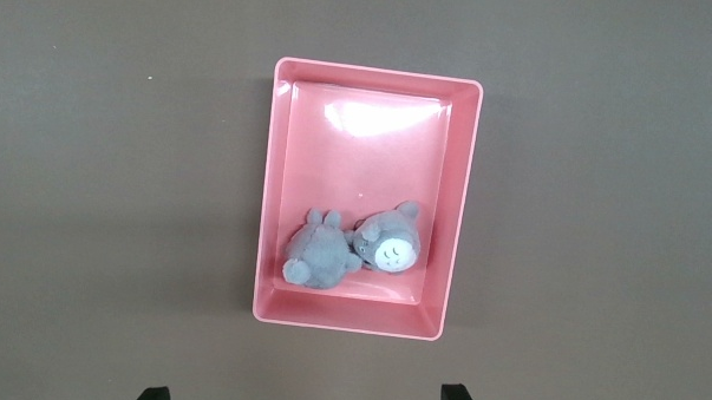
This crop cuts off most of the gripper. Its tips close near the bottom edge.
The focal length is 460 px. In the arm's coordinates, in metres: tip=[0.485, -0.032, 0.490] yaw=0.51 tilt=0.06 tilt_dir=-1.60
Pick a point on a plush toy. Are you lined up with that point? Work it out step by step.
Plush toy: at (319, 255)
Where the gripper would land: (336, 212)
Offset right in the picture ≈ -0.022 m
Offset up in the picture ≈ -0.050 m
Picture right, in the arm's axes = (cos(yaw), sin(yaw)) = (cos(0.51), sin(0.51)) = (0.873, 0.488)
Picture up, in the arm's axes = (-sin(yaw), cos(yaw)) = (-0.488, 0.873)
Move = offset right * picture right + offset up * picture up = -0.022 * (0.873, 0.488) + (-0.050) * (-0.488, 0.873) = (0.005, -0.054) m
Goal = tip + move = (0.485, -0.032) + (0.005, -0.054) = (0.490, -0.086) m
Distance to move = sqrt(0.005^2 + (-0.054)^2) = 0.054 m
Lined up (within 0.02 m)? 0.054 >= 0.02, so no
